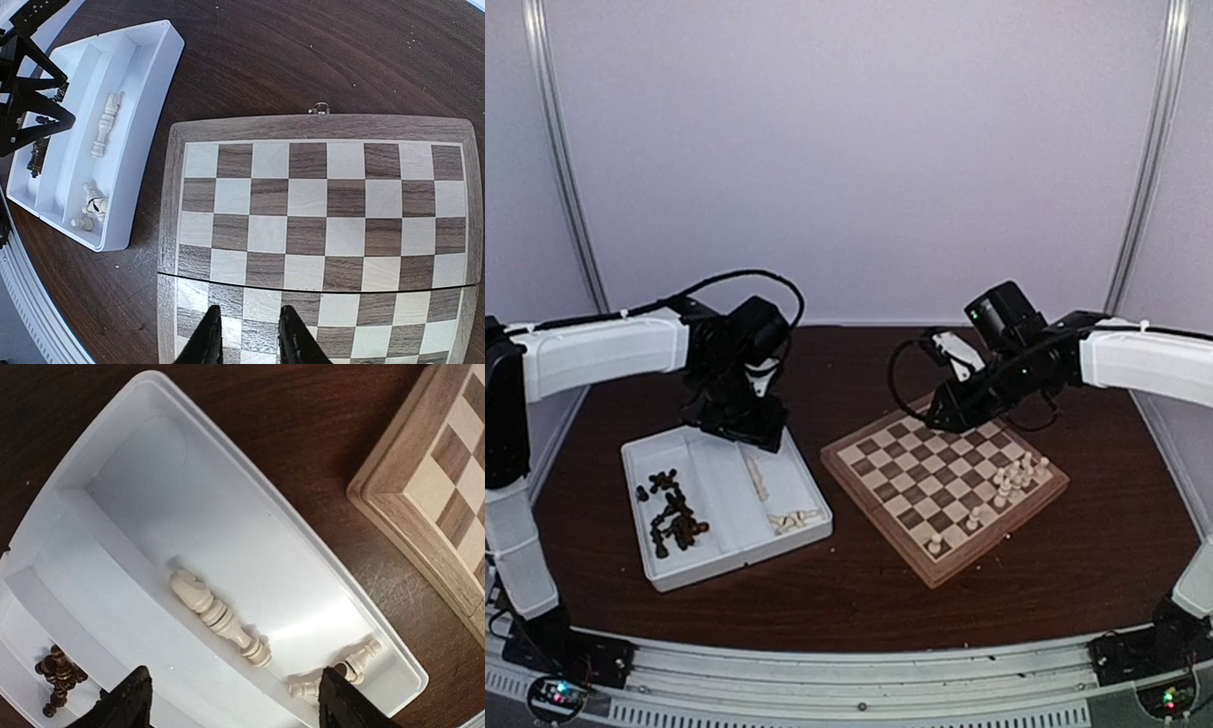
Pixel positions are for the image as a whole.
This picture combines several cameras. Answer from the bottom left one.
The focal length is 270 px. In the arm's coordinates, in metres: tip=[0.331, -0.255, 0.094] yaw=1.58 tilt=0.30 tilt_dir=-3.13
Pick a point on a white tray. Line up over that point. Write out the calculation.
White tray: pixel (233, 525)
Where the gripper would land: (236, 611)
Gap right in the picture ~ -0.002 m
Gap up in the picture ~ 0.053 m
Picture right, in the arm's axes = (cos(yaw), sin(yaw)) = (cos(1.58), sin(1.58)) = (-0.009, 1.000)
Picture up, in the arm's axes = (-sin(yaw), cos(yaw)) = (-1.000, -0.009)
Move = gap right * picture right + gap up * picture up = -0.002 * (-0.009, 1.000) + 0.053 * (-1.000, -0.009) = (-0.053, -0.002) m
Target = tip + move = (0.331, -0.255) + (-0.053, -0.002) = (0.278, -0.257) m
Length of the move = sqrt((-0.053)**2 + (-0.002)**2) = 0.053 m
Lined up already (within 0.02 m)? 0.053 >= 0.02, so no
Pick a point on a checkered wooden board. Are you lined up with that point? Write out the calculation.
Checkered wooden board: pixel (444, 492)
Where the gripper would land: (236, 611)
Gap right in the picture ~ 0.134 m
Gap up in the picture ~ 0.079 m
Picture right, in the arm's axes = (cos(yaw), sin(yaw)) = (cos(1.58), sin(1.58)) = (-0.009, 1.000)
Picture up, in the arm's axes = (-sin(yaw), cos(yaw)) = (-1.000, -0.009)
Move = gap right * picture right + gap up * picture up = 0.134 * (-0.009, 1.000) + 0.079 * (-1.000, -0.009) = (-0.080, 0.133) m
Target = tip + move = (0.331, -0.255) + (-0.080, 0.133) = (0.251, -0.122) m
Length of the move = sqrt((-0.080)**2 + 0.133**2) = 0.155 m
Lined up (within 0.02 m)? 0.155 >= 0.02, so no
